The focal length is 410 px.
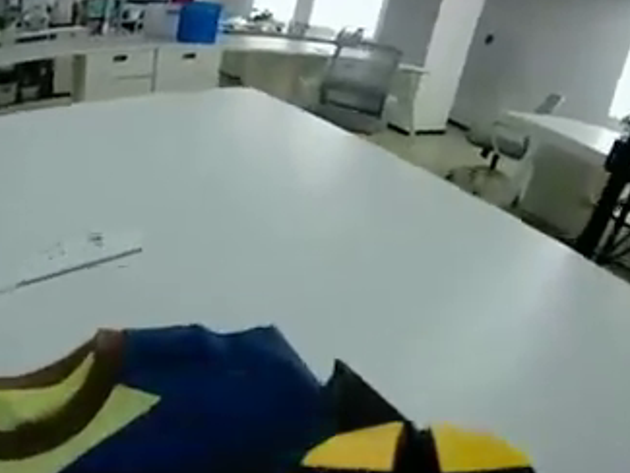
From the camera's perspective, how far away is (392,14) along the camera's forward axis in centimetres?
365.6

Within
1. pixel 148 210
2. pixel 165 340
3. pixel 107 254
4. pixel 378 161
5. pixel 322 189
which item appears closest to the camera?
pixel 165 340

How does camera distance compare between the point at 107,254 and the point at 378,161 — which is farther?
the point at 378,161

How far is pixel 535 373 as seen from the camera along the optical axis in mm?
256

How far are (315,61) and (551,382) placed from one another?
275.7 cm

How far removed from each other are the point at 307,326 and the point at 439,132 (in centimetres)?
426.9

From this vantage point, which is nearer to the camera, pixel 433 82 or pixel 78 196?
pixel 78 196

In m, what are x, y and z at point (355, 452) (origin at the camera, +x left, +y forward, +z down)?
(-0.009, 0.099, 0.057)

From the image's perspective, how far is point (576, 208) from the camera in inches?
92.23

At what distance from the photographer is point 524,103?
152.76 inches

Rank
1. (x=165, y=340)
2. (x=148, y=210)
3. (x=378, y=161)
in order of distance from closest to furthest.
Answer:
(x=165, y=340) → (x=148, y=210) → (x=378, y=161)

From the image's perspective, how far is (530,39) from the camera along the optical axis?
365.7cm

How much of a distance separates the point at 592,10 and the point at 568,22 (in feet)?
0.990

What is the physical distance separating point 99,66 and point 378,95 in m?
1.634

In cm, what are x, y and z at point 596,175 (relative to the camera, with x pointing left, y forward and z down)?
(-175.4, 216.1, -42.6)

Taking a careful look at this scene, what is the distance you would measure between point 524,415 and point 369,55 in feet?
8.467

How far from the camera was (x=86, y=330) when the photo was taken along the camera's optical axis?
24.1 cm

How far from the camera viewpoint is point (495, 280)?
0.362 metres

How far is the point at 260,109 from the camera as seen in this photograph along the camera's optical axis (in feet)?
2.595

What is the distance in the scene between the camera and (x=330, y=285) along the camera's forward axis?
1.059 feet

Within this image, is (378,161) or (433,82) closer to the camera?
(378,161)

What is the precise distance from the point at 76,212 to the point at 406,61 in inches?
151.04

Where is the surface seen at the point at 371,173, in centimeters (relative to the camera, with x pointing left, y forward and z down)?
(-7.5, 55.7, -8.6)
